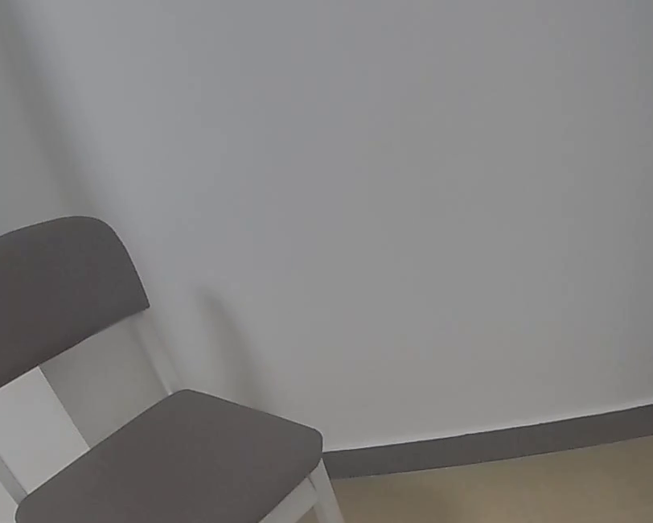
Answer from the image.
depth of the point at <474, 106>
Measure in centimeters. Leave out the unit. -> 69.5
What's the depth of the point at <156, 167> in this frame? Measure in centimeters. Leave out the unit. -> 78.4
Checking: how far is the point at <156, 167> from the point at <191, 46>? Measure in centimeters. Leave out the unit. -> 23.5
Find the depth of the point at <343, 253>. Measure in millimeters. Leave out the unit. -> 792
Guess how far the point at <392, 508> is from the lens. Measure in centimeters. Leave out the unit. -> 80.9
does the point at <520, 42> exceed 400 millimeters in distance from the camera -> yes
